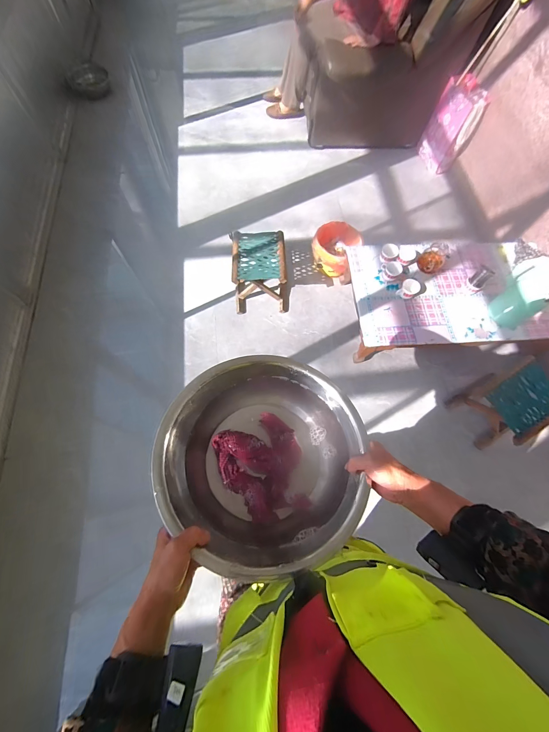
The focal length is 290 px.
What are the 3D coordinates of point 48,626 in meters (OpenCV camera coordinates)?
(-0.872, 1.005, 1.124)

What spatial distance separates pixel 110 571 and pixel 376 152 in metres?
3.127

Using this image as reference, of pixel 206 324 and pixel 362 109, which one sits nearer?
pixel 206 324

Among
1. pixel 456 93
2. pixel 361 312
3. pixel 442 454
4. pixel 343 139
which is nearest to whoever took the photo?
pixel 361 312

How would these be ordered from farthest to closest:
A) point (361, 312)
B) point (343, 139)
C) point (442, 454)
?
point (343, 139)
point (442, 454)
point (361, 312)

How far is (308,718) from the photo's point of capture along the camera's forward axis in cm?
16.7

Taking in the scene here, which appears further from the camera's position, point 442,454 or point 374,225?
point 374,225

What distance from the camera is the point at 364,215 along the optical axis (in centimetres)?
183.9

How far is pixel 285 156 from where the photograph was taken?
211.4cm

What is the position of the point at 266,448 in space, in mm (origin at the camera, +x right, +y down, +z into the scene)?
(-15, 143, 507)

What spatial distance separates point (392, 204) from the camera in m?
2.038

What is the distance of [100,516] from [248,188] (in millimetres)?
2244

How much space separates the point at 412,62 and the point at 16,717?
344.6 cm

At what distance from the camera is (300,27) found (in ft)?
5.806

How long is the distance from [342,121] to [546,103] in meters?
1.075

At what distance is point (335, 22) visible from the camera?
178.4 cm

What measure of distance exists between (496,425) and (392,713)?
155.0 centimetres

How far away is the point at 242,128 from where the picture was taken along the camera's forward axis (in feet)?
7.173

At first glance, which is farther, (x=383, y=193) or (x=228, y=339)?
(x=383, y=193)

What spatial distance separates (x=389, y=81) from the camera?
1746 mm

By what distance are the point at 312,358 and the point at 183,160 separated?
1674mm

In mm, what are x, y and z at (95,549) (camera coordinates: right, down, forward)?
(-1006, 1035, 1640)

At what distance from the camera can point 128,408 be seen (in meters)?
2.157
